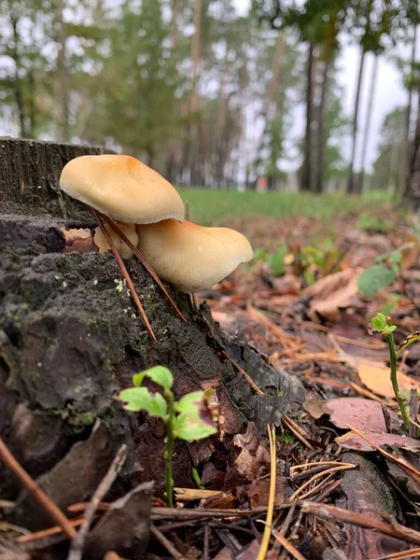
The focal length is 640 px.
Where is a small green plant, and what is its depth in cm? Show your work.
Position in the image: (170, 413)
Edge pixels: (146, 370), (172, 506)
Size in pixels = sqrt((172 - 146)^2 + (506 - 370)^2) = 138 px
Actual size: about 4.5 cm
Depth = focal length * actual size / size in pixels = 640 * 4.5 / 138 = 20.9 cm
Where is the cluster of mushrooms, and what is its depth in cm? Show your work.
Position in the image: (151, 226)
Edge pixels: (69, 162), (222, 278)
Size in pixels = sqrt((222 - 69)^2 + (278 - 162)^2) = 192 px
Actual size: about 6.9 cm
Depth = focal length * actual size / size in pixels = 640 * 6.9 / 192 = 23.0 cm
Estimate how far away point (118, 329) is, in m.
0.219
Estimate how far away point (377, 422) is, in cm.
24.4
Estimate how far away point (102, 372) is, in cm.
21.5
